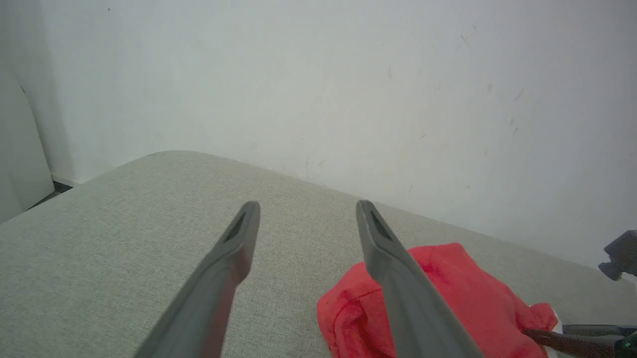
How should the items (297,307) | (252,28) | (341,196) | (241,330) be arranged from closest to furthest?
(241,330), (297,307), (341,196), (252,28)

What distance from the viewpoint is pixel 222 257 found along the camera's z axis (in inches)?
2.92

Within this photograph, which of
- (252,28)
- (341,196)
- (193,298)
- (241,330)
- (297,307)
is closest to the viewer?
(193,298)

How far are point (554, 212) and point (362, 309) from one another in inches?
26.55

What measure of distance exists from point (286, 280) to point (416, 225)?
10.14 inches

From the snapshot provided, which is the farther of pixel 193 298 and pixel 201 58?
pixel 201 58

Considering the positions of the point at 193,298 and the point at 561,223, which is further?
the point at 561,223

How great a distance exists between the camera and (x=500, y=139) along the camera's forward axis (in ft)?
1.73

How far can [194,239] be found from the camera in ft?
0.88

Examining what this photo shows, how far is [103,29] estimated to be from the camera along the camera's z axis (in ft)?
1.83

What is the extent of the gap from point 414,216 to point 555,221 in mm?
439

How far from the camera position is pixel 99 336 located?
17.0 centimetres

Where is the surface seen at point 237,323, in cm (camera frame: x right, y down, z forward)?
(-6.4, 12.3, 19.8)

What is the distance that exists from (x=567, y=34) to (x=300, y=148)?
1.891ft

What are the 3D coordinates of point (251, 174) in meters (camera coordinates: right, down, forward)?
(-0.116, 0.004, 0.440)

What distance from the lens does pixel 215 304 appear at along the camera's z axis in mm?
62

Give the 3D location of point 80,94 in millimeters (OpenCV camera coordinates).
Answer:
(-638, -210, 640)

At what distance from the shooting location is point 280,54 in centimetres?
52.6

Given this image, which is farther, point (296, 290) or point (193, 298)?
point (296, 290)

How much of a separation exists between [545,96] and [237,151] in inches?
27.36

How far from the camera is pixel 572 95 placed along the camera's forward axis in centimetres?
46.9

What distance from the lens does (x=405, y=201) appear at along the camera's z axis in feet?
2.04

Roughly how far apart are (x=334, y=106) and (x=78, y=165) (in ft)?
2.71
